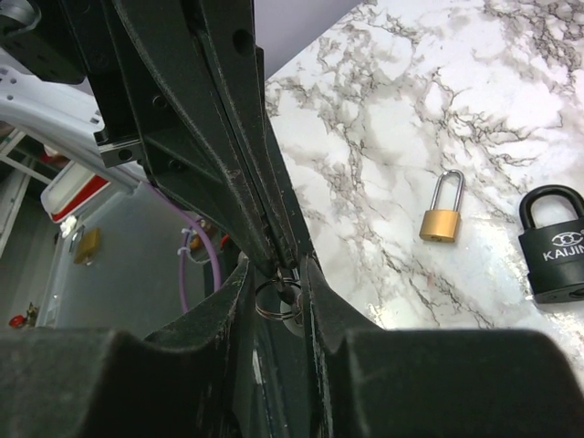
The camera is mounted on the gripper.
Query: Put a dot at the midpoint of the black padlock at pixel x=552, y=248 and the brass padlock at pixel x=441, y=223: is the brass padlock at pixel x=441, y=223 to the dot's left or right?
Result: left
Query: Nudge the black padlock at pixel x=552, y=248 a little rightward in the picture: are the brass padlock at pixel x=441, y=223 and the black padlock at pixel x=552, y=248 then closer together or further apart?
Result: further apart
